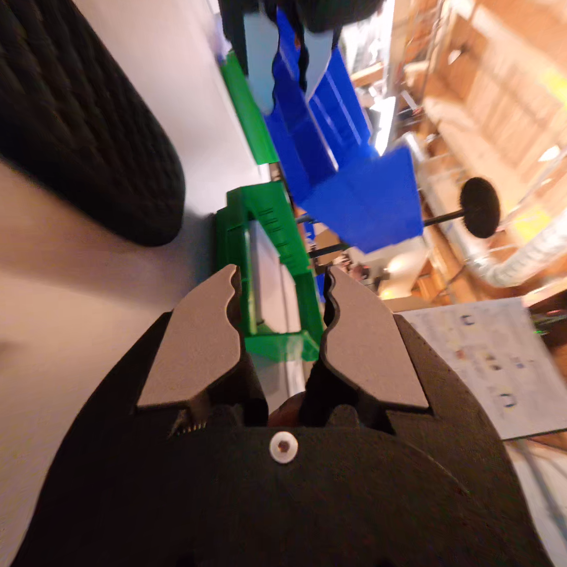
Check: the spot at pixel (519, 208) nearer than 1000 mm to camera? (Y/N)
N

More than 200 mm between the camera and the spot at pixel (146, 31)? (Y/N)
Y

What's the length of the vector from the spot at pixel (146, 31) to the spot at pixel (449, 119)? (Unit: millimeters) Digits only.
4798

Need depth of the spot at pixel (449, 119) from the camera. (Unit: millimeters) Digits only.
3599

